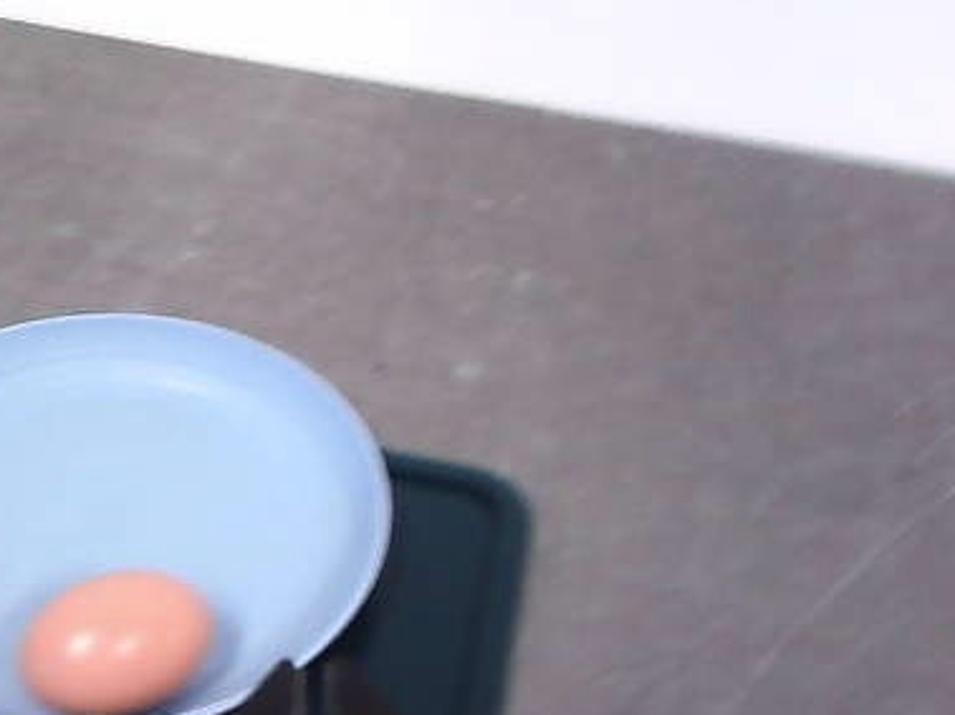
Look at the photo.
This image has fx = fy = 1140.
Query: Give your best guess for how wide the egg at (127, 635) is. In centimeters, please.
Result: 4.2 centimeters
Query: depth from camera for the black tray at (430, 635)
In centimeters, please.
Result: 40.1 centimeters
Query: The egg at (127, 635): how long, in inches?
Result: 2.3 inches
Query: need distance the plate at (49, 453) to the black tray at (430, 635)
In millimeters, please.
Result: 163 millimeters
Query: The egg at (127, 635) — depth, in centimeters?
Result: 33.9 centimeters
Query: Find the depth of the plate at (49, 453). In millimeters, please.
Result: 445 millimeters
